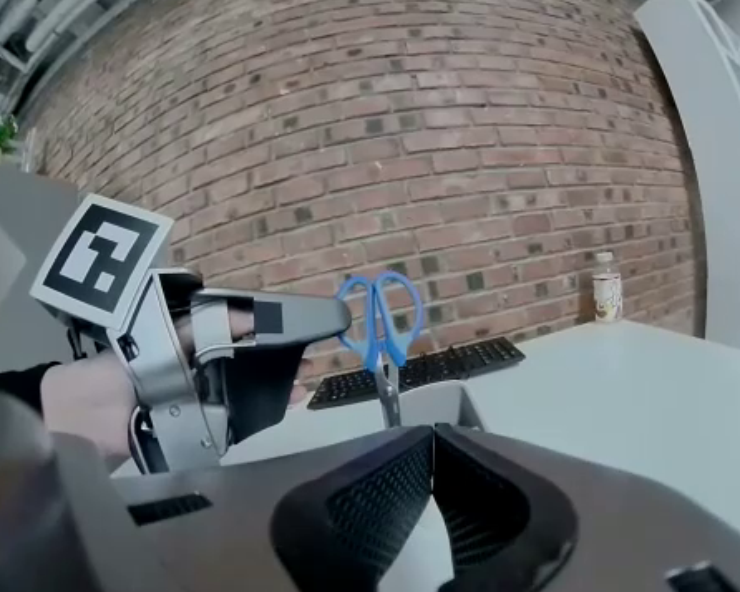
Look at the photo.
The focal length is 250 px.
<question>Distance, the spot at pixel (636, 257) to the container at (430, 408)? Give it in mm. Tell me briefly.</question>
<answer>roughly 793 mm</answer>
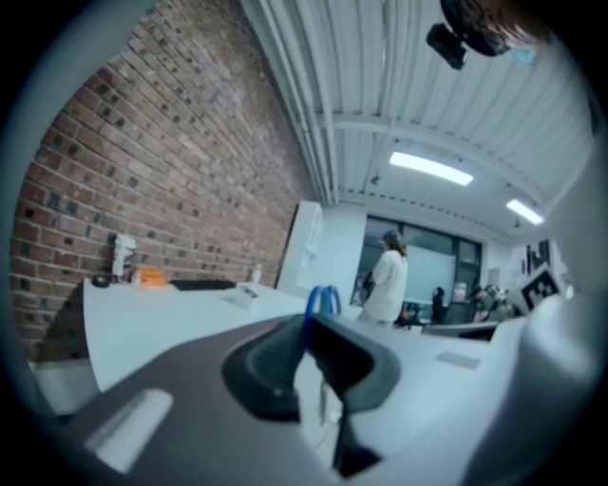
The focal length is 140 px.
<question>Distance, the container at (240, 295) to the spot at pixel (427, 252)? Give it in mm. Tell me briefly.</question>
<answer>roughly 4129 mm</answer>
